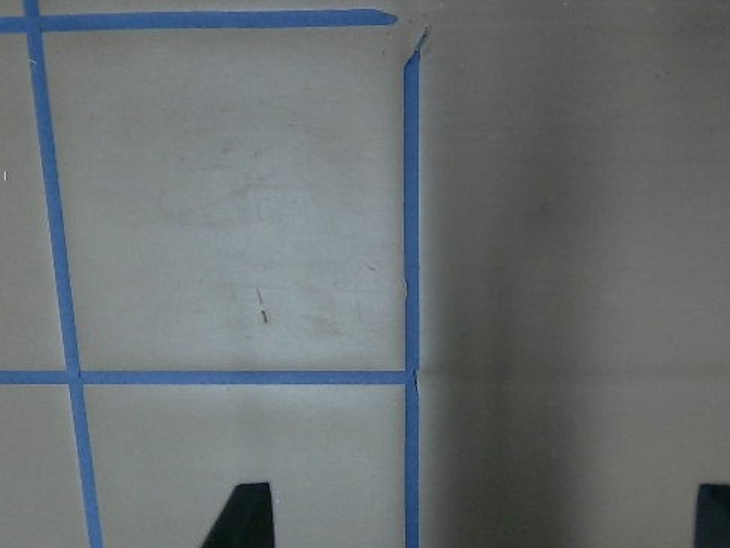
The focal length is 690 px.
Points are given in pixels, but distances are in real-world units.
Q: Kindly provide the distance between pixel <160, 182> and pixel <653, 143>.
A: I'd say 323 millimetres.
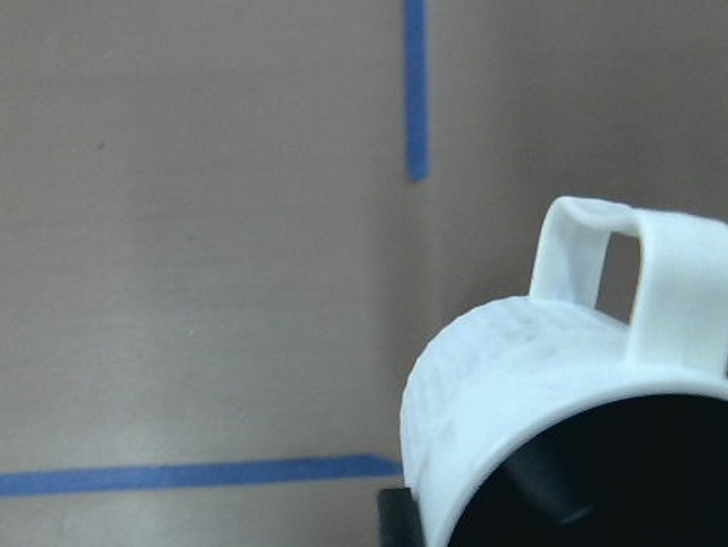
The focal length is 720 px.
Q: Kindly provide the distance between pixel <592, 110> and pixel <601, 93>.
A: I'd say 9 millimetres.
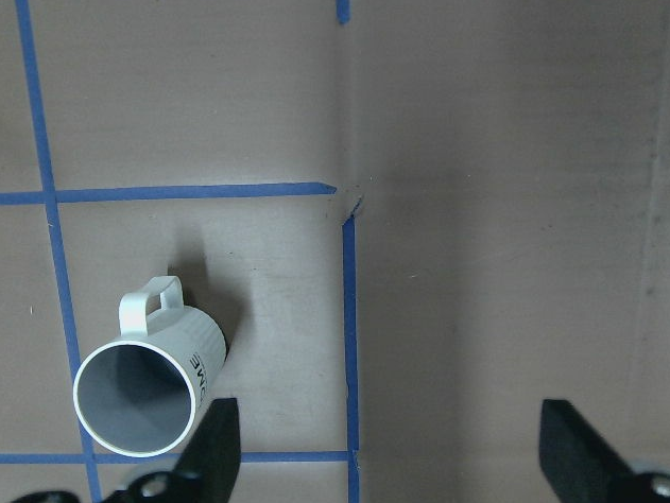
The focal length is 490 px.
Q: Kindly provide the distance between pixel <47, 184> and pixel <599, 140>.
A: I'd say 437 millimetres.
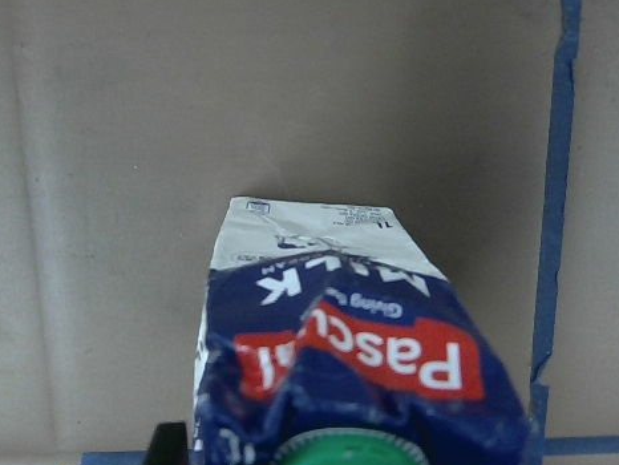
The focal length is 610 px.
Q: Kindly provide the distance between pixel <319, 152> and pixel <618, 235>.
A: I'd say 147 millimetres.
